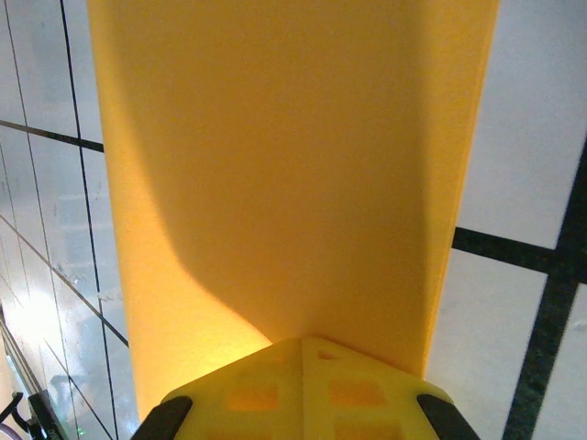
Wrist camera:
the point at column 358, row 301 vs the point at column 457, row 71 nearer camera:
the point at column 457, row 71
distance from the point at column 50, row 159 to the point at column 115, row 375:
136mm
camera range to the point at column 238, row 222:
102mm
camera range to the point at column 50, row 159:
219mm
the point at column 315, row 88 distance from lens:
76mm
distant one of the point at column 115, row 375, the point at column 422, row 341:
the point at column 115, row 375
